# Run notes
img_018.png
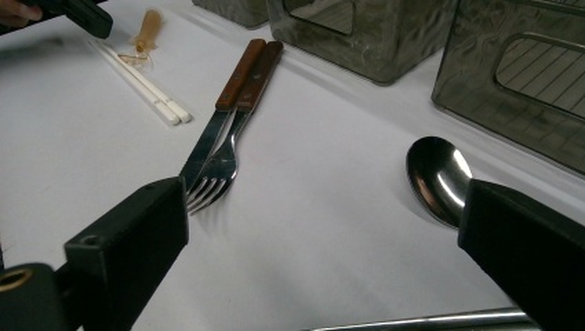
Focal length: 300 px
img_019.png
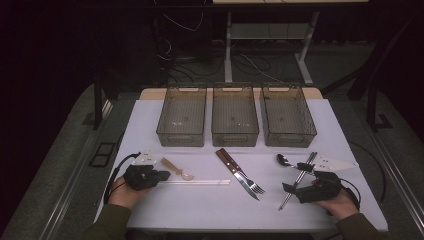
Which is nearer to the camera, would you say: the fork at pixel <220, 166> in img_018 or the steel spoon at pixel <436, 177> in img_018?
the steel spoon
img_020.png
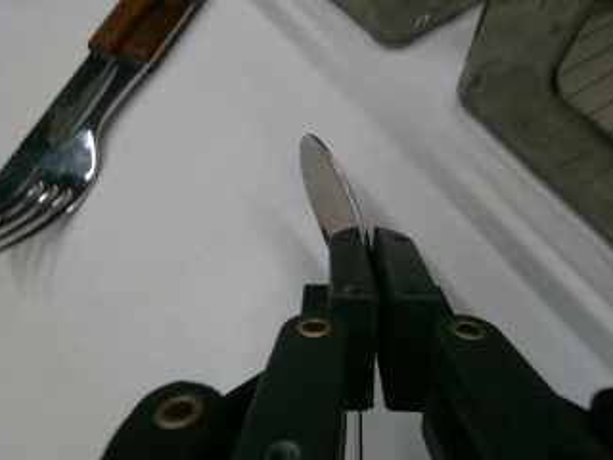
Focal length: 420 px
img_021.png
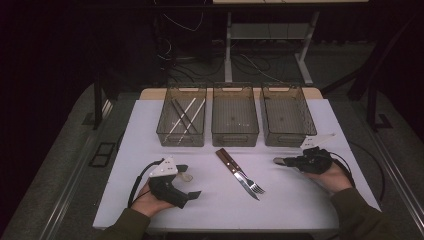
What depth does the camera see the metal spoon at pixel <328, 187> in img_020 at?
12.5 centimeters
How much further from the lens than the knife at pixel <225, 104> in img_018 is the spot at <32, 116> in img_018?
4.7 centimeters
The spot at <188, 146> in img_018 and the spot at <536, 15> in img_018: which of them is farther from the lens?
the spot at <188, 146> in img_018
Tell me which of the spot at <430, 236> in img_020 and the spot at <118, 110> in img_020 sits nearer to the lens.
the spot at <430, 236> in img_020
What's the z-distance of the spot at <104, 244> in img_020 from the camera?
14.9 centimeters
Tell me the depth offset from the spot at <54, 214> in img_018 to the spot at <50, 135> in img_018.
5.9 centimeters
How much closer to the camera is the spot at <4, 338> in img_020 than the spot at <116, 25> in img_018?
26.4 centimeters
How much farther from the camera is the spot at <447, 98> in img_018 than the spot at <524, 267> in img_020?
6.9 centimeters
